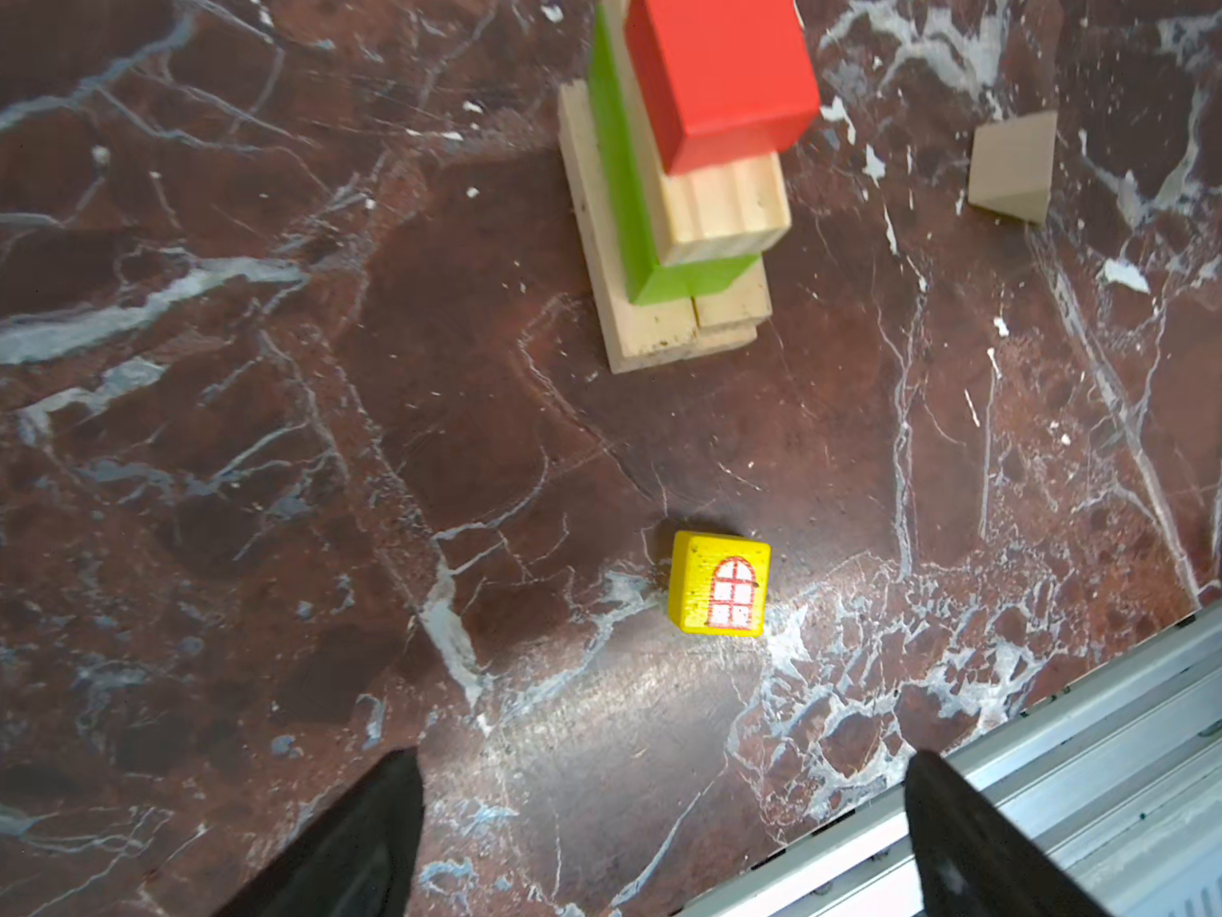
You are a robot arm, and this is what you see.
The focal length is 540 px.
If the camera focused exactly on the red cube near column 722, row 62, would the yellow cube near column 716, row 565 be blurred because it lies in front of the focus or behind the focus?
behind the focus
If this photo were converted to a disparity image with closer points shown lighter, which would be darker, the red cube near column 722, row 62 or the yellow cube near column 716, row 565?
the yellow cube
